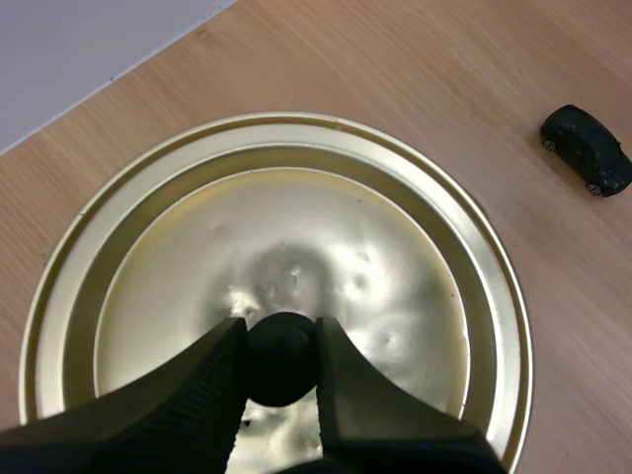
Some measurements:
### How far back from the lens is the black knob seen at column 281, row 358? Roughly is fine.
11 centimetres.

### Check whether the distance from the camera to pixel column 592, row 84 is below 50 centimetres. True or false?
True.

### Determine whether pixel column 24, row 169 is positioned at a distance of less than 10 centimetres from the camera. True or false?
False.

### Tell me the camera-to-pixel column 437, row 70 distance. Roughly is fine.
28 centimetres.

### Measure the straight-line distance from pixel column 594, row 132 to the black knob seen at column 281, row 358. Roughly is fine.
26 centimetres.

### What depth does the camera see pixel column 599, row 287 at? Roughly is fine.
25 centimetres.

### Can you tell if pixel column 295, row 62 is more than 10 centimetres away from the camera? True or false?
True.

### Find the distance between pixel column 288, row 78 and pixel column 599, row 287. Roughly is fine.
25 centimetres.

